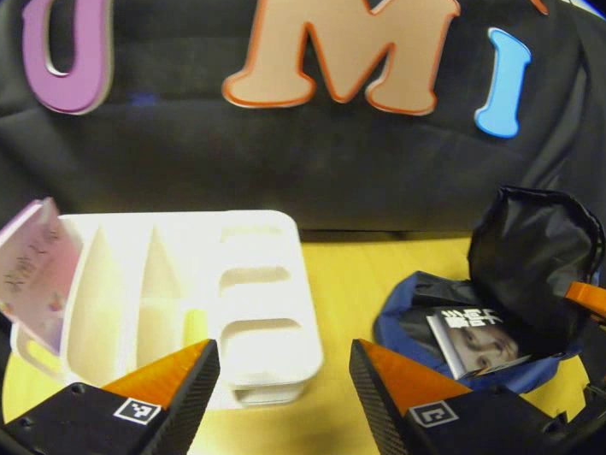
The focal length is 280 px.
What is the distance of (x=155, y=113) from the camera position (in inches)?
12.13

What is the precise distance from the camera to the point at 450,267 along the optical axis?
0.61 meters

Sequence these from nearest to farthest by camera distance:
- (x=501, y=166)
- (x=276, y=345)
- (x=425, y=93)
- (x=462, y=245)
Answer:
(x=276, y=345), (x=425, y=93), (x=501, y=166), (x=462, y=245)

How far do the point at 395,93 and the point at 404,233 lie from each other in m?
0.44

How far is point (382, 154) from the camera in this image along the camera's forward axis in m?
0.44

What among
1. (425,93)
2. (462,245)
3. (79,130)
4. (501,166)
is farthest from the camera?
(462,245)

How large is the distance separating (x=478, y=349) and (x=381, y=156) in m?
0.40

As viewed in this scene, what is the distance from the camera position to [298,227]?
544mm

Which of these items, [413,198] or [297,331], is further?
[413,198]

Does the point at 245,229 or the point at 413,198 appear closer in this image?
the point at 245,229

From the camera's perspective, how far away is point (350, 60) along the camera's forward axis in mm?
300

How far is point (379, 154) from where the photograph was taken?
17.24 inches

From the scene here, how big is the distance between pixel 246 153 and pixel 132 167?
18.9 cm

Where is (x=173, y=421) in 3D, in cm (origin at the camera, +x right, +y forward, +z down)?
(-4.1, 6.0, 7.2)

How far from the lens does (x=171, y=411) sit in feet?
0.21

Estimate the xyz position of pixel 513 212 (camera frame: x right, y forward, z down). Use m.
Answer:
(0.311, 0.316, -0.024)

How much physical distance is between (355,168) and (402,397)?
16.38 inches

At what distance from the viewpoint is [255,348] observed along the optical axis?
9.00 inches

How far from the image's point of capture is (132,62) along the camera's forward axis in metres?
0.24

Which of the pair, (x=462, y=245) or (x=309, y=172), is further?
(x=462, y=245)

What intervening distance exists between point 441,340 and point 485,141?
0.46 m

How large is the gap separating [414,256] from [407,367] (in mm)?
573

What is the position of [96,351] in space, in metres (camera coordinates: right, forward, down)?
(-0.269, 0.248, 0.187)
